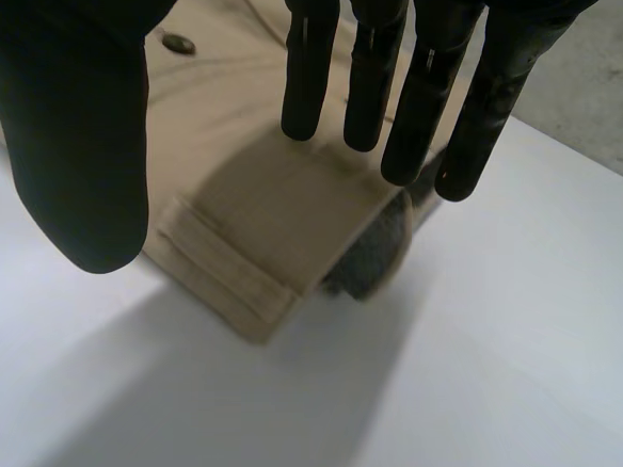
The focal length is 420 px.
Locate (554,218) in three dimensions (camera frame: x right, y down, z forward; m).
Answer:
(0.286, -0.018, 0.497)

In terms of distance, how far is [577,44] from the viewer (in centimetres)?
57.2

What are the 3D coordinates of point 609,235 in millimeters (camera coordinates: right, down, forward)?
(355, 2, 500)

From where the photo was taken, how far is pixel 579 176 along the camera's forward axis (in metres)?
0.571

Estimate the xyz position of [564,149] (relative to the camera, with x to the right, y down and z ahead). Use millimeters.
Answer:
(368, -122, 612)

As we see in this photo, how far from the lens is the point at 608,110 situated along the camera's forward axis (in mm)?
587

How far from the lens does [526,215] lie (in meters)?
0.486

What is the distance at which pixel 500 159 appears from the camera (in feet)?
1.807

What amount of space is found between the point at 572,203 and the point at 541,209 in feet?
0.191

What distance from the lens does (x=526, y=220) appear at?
481 mm

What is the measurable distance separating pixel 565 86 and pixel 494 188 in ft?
0.752

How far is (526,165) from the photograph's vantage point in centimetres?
55.4

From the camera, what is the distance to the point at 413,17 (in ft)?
2.147

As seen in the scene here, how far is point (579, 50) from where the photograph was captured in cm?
57.4
